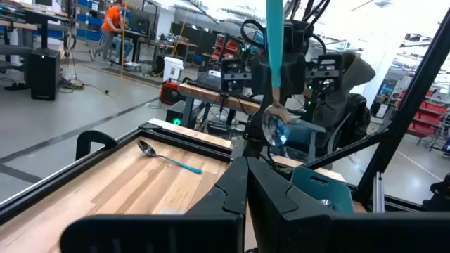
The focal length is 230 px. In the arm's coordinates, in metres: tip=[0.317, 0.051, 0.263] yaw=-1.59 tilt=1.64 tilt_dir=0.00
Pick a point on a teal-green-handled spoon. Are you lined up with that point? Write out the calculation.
Teal-green-handled spoon: at (273, 48)
Spot straight below the gripper: below the picture
Offset right in the picture: about 0.026 m
Offset up in the picture: about 0.177 m
Picture right, in the arm's axes = (cos(yaw), sin(yaw)) = (cos(-1.59), sin(-1.59)) = (-0.019, -1.000)
Picture up, in the arm's axes = (-sin(yaw), cos(yaw)) = (1.000, -0.019)
Move = offset right * picture right + offset up * picture up = 0.026 * (-0.019, -1.000) + 0.177 * (1.000, -0.019) = (0.177, -0.029) m
Goal = tip + move = (0.317, 0.051) + (0.177, -0.029) = (0.494, 0.022) m
Distance to move = sqrt(0.177^2 + (-0.029)^2) = 0.179 m
Lined up (within 0.02 m)? 0.179 >= 0.02, so no
